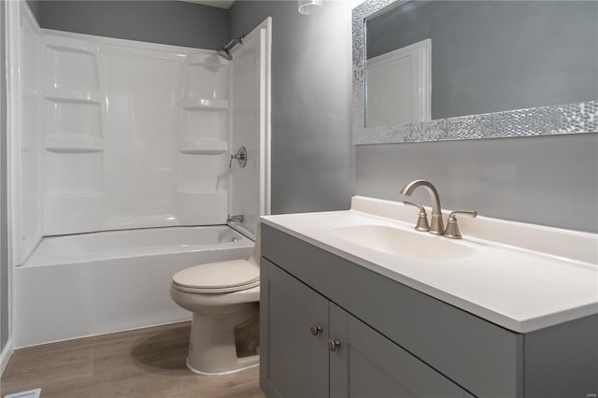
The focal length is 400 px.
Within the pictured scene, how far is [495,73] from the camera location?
3.89 ft

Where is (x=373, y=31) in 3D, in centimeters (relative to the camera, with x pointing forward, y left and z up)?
(167, -31, 69)

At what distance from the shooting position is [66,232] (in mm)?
3068

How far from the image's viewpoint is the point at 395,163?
1.58 metres

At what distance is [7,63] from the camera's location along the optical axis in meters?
2.05

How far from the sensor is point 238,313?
200cm

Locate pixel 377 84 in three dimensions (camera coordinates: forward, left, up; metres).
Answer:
(1.66, -0.32, 0.47)

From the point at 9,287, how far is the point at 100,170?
129cm

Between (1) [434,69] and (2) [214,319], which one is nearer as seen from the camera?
(1) [434,69]

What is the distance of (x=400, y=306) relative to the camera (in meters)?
0.87

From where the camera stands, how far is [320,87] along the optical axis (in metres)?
2.07

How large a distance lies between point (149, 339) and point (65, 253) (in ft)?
3.57

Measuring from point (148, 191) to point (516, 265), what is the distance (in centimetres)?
304

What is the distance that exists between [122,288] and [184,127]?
1548 millimetres

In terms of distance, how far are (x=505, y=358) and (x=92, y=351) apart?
2.21 m

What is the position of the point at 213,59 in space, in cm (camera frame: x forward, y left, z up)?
(348, 74, 121)

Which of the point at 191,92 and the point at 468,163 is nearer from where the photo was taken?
the point at 468,163

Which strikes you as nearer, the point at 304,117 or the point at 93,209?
the point at 304,117

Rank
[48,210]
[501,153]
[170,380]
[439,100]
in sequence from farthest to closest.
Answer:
[48,210] > [170,380] > [439,100] > [501,153]

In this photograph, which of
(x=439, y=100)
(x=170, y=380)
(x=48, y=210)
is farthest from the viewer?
(x=48, y=210)

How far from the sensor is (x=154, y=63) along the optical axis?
3.34m

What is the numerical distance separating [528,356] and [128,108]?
332 cm

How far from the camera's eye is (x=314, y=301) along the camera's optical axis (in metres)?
1.23
